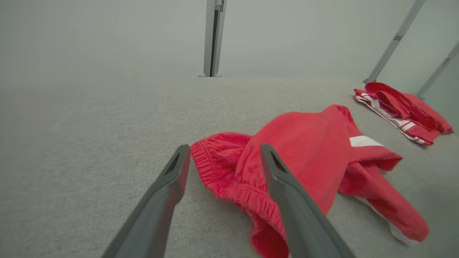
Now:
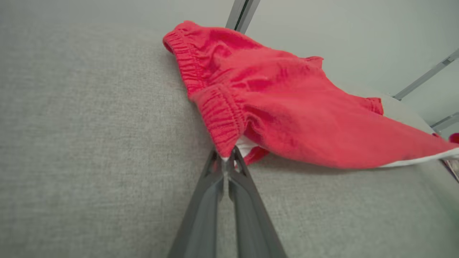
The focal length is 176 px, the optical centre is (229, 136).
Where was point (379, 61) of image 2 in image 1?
[346, 52]
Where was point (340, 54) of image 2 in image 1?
[308, 58]
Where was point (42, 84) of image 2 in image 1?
[130, 103]
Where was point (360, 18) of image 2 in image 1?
[311, 28]
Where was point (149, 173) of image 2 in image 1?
[173, 120]
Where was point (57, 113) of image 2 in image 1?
[138, 109]
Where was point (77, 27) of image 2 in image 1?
[134, 84]
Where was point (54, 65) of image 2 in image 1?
[132, 97]
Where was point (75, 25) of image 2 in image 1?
[133, 84]
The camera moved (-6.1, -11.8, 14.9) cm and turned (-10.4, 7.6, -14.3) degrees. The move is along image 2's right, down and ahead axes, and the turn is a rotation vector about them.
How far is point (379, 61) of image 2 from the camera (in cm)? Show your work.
Match in image 1: (346, 52)
Lens distortion: too large to triangulate
Depth by eye ≈ 76.7 cm
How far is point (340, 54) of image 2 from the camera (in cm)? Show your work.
Match in image 1: (308, 58)
Lens distortion: small
Corrected for the turn = (308, 58) rotated by (10.4, -7.6, 14.3) degrees = (308, 43)
Parallax in x = 308 - 340 = -32 px
Pixels from centre = 308 - 229 = 79 px
Depth = (focal length · move right - pixels from centre · move ahead) / parallax = (176 · (-6.1) - 79 · 14.9) / (-32) = (-1073.6 - 1177.1) / (-32) = -2250.7 / (-32) = 70.3 cm
